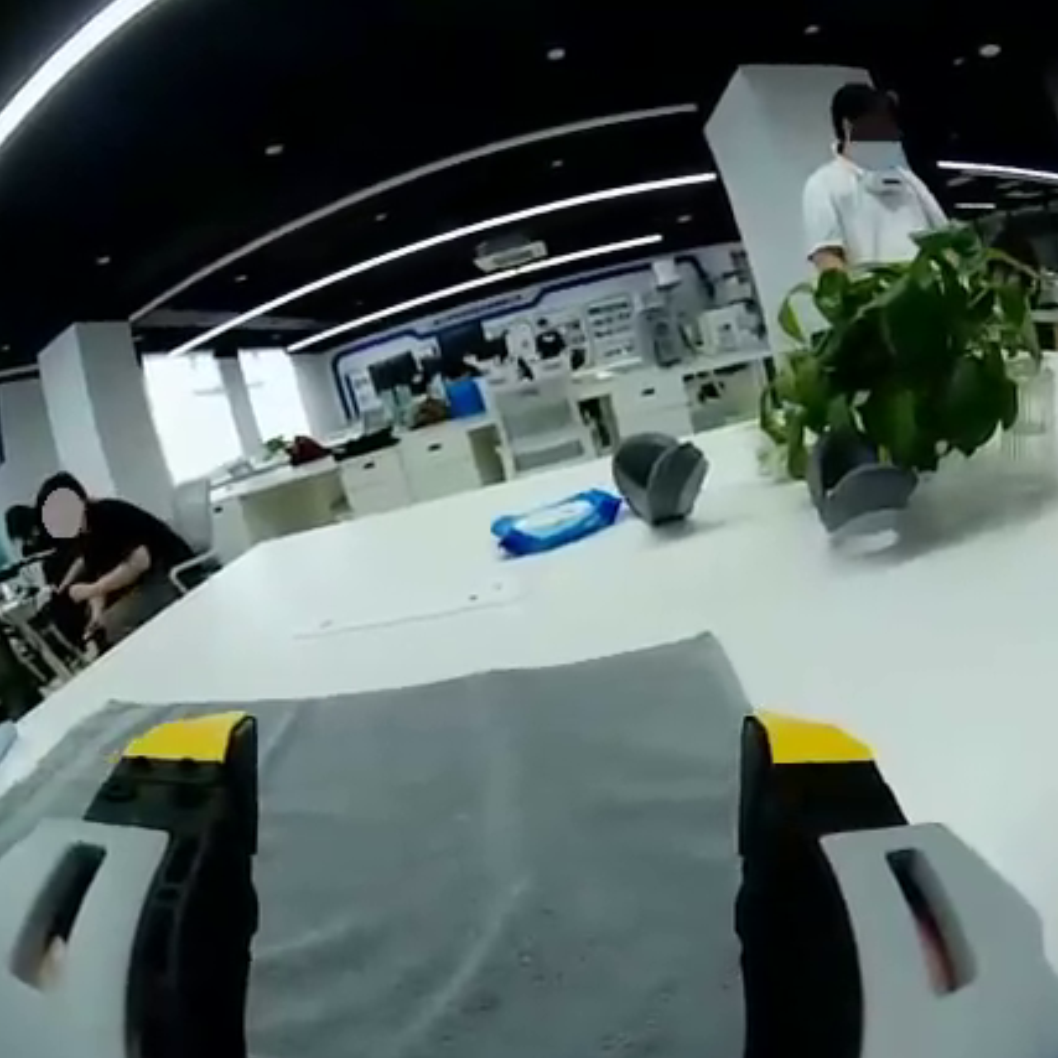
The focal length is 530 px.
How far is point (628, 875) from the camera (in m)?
0.20
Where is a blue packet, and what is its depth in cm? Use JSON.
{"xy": [581, 516], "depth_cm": 70.5}
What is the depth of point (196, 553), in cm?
228.2
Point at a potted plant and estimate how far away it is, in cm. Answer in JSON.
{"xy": [905, 382], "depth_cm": 37.3}
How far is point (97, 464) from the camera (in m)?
3.88
